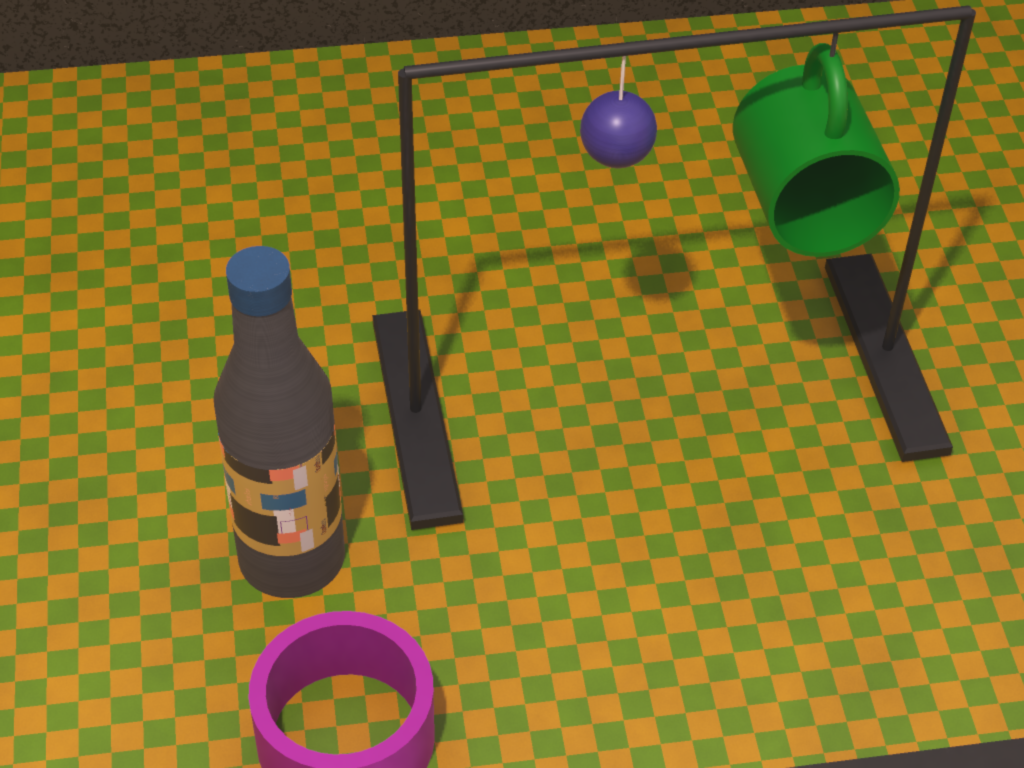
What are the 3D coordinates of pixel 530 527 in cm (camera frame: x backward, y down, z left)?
(-111.7, 8.2, -1.1)

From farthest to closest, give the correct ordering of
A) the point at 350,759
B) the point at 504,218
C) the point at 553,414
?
the point at 504,218
the point at 553,414
the point at 350,759

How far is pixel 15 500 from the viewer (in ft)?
3.69

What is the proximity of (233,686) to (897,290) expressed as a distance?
447 millimetres

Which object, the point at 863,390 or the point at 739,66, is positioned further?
the point at 739,66

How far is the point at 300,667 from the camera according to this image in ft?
3.38

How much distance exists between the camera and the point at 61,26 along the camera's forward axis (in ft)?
4.40

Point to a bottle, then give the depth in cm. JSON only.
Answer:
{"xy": [277, 437], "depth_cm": 97.7}

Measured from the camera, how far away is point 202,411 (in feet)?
3.83

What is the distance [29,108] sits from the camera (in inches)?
52.75

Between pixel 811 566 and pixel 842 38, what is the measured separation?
18.33 inches

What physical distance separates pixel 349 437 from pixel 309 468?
0.504 feet

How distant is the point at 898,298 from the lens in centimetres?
115.7

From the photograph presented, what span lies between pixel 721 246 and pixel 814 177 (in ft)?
0.56

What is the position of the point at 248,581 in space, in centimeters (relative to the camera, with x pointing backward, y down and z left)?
(-108.8, 11.0, 14.6)

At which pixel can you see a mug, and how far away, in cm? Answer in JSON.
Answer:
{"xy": [803, 135], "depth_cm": 102.2}

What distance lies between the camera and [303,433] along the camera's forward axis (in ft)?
3.22

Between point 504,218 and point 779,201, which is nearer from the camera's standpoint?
point 779,201

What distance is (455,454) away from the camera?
1150mm
